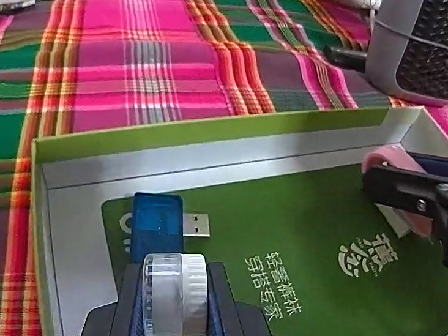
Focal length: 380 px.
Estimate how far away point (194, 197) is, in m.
0.19
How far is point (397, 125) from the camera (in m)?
0.22
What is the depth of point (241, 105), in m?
0.24
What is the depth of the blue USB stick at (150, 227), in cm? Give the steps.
Physical size ≈ 2.2 cm
Edges: (129, 227), (183, 227)
Apparent size = 183 - 129 = 54 px
Distance from the camera = focal length · physical size / apparent size = 380 · 2.2 / 54 = 15.5 cm
